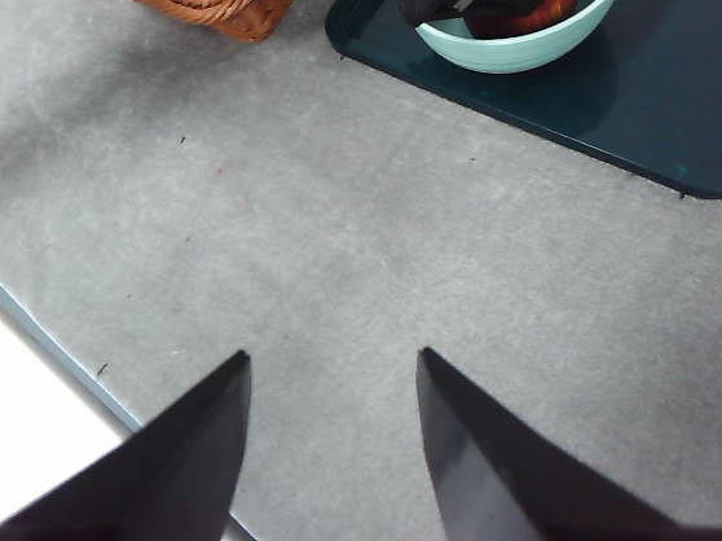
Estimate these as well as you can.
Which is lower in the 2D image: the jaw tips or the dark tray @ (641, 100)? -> The jaw tips are lower in the 2D image.
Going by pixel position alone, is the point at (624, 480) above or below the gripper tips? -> In the camera image, the point at (624, 480) is below the gripper tips.
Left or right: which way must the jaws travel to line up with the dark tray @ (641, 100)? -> right
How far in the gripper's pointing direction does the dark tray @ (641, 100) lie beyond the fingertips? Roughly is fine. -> Something like 21 cm.
